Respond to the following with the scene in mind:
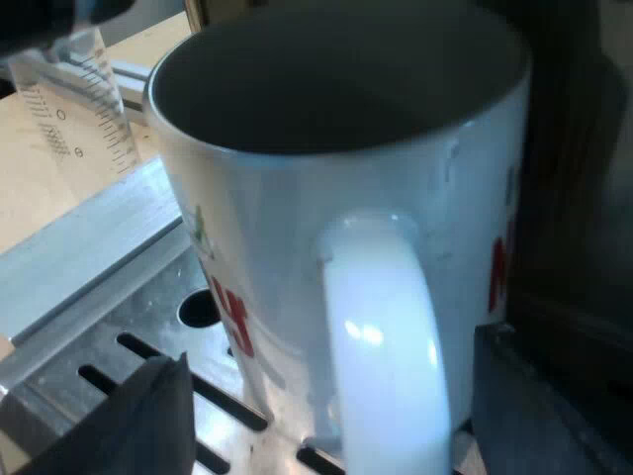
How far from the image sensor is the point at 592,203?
0.16 meters

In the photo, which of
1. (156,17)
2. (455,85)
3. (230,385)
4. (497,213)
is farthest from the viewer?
(156,17)

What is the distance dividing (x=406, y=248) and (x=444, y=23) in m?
0.07

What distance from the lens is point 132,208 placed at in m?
0.27

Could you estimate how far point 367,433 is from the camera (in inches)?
3.55

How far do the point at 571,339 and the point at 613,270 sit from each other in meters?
0.03

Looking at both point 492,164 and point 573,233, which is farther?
point 573,233

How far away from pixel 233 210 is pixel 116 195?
0.19 metres

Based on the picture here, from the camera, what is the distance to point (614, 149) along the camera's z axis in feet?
0.49

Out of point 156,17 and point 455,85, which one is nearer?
point 455,85

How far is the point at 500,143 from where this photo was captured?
11.1 cm

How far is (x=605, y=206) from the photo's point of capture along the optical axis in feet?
0.52

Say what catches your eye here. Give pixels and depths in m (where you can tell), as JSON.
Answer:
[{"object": "measuring glass", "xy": [94, 108]}, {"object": "white mug", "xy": [297, 197], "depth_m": 0.102}, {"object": "slotted drip tray", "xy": [108, 298], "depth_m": 0.222}, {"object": "counter", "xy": [40, 188], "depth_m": 0.390}]

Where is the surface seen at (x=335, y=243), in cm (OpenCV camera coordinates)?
(0.2, -0.1, 10.4)

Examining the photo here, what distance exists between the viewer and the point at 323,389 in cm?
14.2

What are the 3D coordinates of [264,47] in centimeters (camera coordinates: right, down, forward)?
(-1.6, -5.3, 16.0)

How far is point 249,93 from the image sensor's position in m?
0.16

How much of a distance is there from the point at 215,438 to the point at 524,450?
98mm
